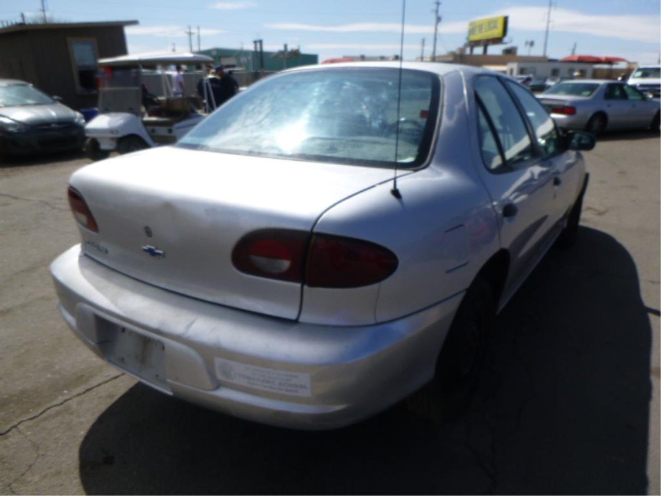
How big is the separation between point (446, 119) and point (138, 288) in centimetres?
146

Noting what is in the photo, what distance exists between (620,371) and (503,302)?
0.76 m

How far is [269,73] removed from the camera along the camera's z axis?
24.4 m

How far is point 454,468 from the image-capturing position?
7.21ft

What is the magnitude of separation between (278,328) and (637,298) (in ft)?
10.5

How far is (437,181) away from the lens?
6.85ft

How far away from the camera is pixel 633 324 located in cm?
346

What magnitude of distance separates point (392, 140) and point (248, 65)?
116 ft

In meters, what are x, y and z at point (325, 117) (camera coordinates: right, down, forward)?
(-0.02, -0.60, 2.46)

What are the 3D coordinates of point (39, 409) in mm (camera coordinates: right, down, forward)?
(-1400, 777, 2582)

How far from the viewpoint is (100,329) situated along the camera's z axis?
6.95ft

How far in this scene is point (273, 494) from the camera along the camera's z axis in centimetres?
206

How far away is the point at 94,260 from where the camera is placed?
2338mm

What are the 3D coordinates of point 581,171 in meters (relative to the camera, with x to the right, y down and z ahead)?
(2.01, -0.61, 4.29)

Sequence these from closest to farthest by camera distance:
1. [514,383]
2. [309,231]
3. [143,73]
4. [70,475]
[309,231], [70,475], [514,383], [143,73]

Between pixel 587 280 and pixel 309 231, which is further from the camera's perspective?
pixel 587 280

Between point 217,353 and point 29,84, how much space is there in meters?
12.3

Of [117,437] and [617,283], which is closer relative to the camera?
[117,437]

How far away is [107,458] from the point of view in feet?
7.36

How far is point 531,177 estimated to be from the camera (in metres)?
2.91

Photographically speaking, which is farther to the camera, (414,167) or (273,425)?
(414,167)

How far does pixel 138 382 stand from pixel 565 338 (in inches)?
97.0

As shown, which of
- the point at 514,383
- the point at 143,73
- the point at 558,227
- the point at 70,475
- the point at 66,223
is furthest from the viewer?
the point at 143,73
